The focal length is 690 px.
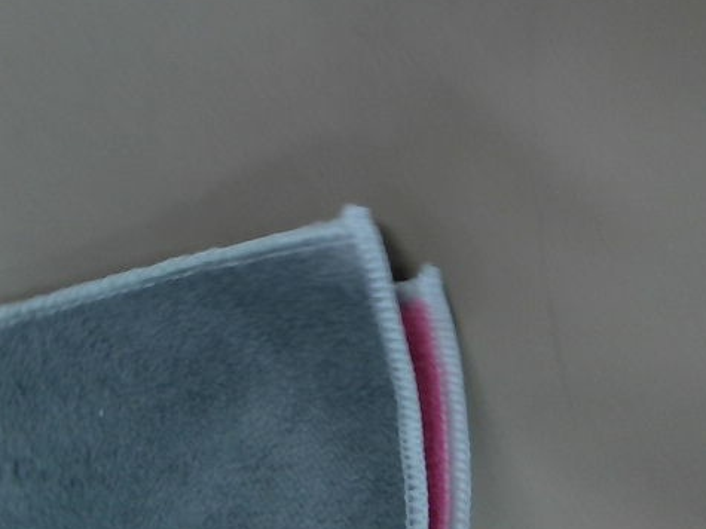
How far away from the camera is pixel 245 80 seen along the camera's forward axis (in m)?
0.183

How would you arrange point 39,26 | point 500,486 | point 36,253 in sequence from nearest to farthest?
1. point 39,26
2. point 36,253
3. point 500,486

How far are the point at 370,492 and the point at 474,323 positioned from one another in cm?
5.6

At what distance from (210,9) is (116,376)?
0.350 ft

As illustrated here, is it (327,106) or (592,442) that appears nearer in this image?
(327,106)

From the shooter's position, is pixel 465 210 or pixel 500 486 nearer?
pixel 465 210

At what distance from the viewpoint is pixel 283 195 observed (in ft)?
0.631

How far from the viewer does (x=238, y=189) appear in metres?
0.192

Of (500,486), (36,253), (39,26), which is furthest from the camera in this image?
(500,486)

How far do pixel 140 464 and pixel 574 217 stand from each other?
0.466 feet

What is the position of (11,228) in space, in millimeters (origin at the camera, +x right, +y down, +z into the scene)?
(-101, -11, 198)

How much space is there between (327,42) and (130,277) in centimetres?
8.7

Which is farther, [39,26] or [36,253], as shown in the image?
[36,253]

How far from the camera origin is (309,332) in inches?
7.63

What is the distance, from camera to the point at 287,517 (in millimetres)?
193

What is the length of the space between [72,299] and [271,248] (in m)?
0.061

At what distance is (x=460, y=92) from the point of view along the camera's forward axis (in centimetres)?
18.2

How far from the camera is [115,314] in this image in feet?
0.648

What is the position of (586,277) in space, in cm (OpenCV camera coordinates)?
(6.6, 0.3, 19.7)

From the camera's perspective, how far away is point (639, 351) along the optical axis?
0.204 meters

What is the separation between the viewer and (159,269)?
19.6 cm

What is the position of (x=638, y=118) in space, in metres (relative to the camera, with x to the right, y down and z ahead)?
(0.075, -0.038, 0.182)
